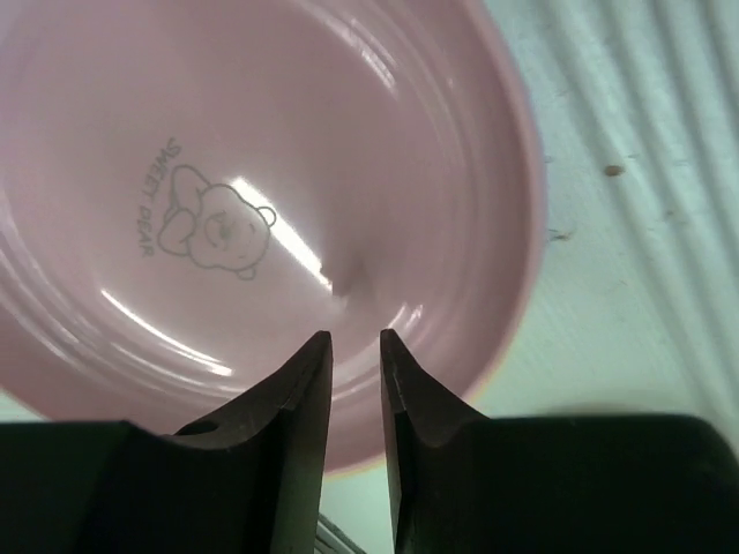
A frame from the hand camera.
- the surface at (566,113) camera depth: 14 centimetres
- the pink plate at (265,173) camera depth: 14 centimetres
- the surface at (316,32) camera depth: 12 centimetres
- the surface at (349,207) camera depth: 14 centimetres
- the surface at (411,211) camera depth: 14 centimetres
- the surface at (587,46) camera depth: 13 centimetres
